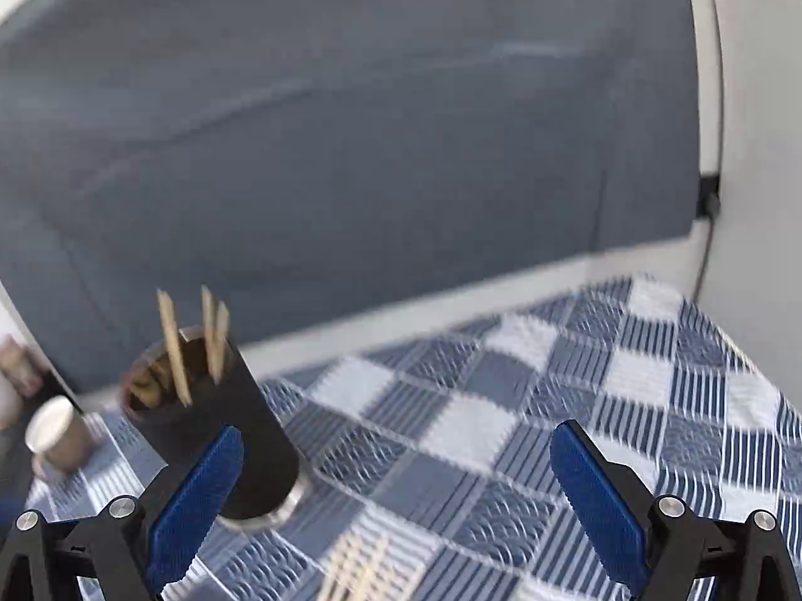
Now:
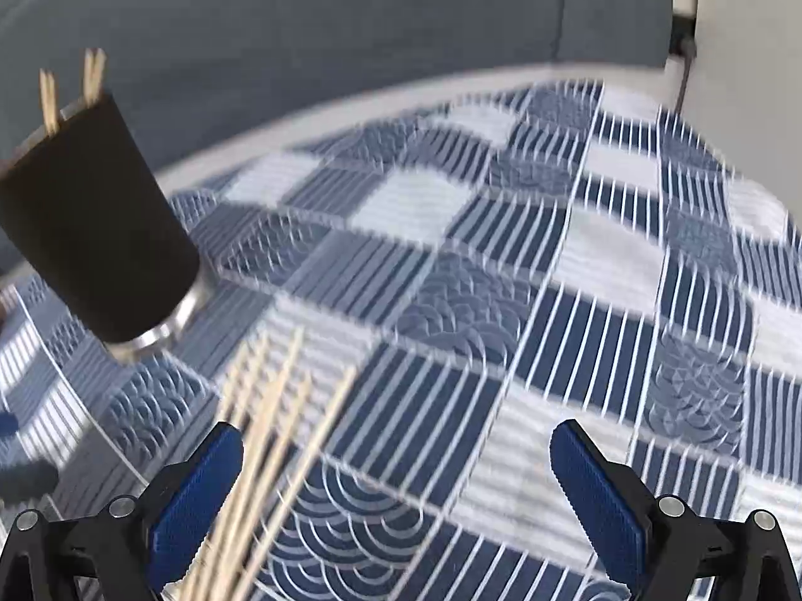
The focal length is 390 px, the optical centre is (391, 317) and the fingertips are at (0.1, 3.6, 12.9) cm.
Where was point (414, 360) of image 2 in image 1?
[463, 559]
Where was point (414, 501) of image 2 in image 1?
out of view
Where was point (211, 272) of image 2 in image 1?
[308, 471]
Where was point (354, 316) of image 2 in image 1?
[424, 527]
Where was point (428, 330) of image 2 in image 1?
[474, 539]
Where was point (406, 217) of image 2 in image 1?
[463, 443]
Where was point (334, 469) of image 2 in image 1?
out of view
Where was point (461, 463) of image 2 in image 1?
out of view
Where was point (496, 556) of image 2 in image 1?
out of view
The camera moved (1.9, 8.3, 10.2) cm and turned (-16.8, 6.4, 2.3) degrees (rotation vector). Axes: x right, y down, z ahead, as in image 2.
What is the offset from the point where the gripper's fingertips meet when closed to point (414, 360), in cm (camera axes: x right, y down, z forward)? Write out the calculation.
Match in image 1: (463, 559)
Lens distortion: too large to triangulate
Depth by eye ≈ 20.8 cm
Right of the camera = (x - centre x) × depth / focal length = (414 - 391) × 20.8 / 390 = 1.2 cm
Down from the camera = (y - centre y) × depth / focal length = (360 - 317) × 20.8 / 390 = 2.3 cm
Offset = (right, down, depth) - fingertips = (1.2, 2.3, 20.8) - (0.1, 3.6, 12.9) = (1.1, -1.3, 7.9) cm
If I closed now, would that point be between the fingertips? no
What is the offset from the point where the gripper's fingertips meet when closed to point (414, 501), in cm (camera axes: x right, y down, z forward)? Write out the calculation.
Match in image 1: out of view, so can't triangulate
Depth by eye ≈ 16.4 cm
Right of the camera ≈ 1.1 cm
Down from the camera ≈ 8.4 cm
Offset = (right, down, depth) - fingertips = (1.1, 8.4, 16.4) - (0.1, 3.6, 12.9) = (1.0, 4.8, 3.5) cm
If I closed now, would that point be between the fingertips? no
